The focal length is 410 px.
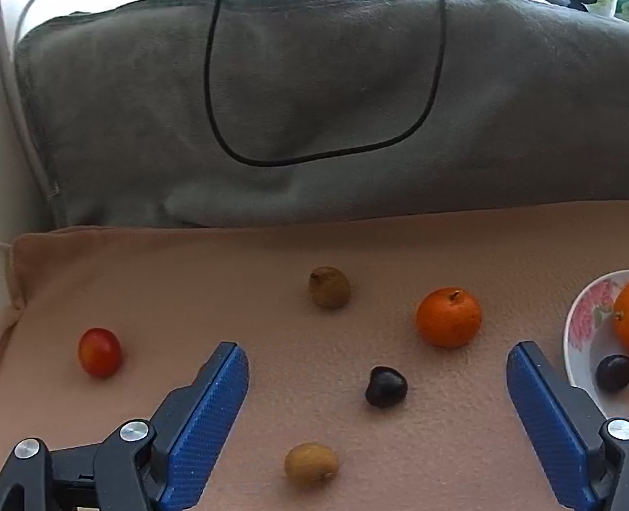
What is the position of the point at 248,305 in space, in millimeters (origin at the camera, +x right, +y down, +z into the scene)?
(-48, 36, 290)

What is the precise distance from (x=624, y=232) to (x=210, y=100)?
1.233ft

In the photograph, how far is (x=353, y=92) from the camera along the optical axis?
26.2 centimetres

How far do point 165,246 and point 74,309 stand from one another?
0.317 ft

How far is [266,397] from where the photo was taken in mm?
237

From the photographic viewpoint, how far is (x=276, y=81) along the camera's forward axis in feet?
0.831

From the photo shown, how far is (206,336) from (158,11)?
232 millimetres

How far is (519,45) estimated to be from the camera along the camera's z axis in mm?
233

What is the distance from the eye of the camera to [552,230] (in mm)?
315

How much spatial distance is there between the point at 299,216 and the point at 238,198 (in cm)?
5.1

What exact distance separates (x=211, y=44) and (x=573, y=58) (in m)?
0.255

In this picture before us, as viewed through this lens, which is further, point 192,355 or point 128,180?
point 128,180

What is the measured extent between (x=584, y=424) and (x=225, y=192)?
0.977 feet

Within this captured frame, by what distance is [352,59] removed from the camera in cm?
24.6

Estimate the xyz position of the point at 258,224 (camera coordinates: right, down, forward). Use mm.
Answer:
(-45, -25, 326)

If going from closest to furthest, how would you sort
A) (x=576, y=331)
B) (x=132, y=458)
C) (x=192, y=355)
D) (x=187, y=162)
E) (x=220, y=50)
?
(x=132, y=458) → (x=576, y=331) → (x=220, y=50) → (x=192, y=355) → (x=187, y=162)

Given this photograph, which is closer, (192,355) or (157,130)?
(192,355)

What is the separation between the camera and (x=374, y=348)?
0.257 meters

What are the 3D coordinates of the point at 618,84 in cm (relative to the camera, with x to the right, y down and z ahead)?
(24.1, -13.9, 24.2)

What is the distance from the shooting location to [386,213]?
0.319 meters

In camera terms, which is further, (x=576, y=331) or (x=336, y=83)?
(x=336, y=83)

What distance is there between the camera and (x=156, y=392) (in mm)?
241

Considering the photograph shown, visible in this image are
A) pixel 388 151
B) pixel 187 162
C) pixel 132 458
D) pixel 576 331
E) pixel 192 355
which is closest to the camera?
pixel 132 458
